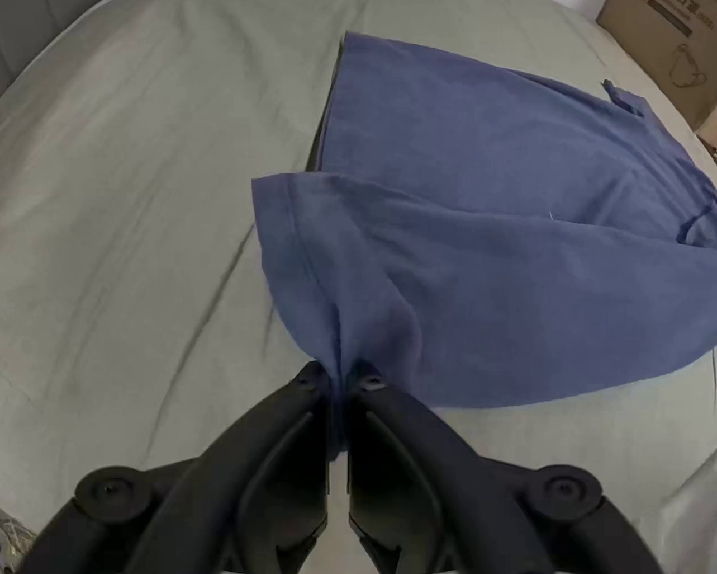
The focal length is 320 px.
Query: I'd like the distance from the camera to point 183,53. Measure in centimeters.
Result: 24.8
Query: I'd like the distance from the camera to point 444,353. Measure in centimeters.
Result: 16.4
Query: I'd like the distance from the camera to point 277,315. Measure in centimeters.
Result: 17.1
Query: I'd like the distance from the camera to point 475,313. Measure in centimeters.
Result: 17.3
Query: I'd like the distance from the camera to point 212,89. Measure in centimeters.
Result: 22.9
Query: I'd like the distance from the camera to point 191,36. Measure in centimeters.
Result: 26.3
